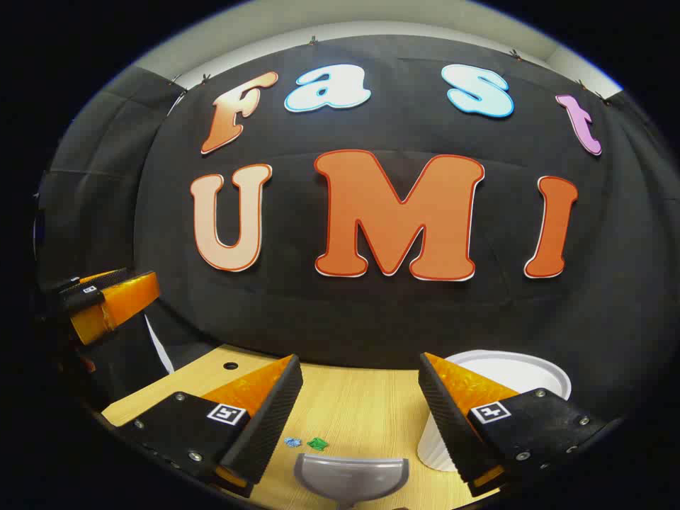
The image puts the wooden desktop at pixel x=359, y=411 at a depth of 42.6 cm.
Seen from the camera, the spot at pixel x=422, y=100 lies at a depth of 40.0 cm.
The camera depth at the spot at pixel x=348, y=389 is 52.4 cm.
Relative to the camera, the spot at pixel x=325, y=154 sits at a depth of 44.9 cm.
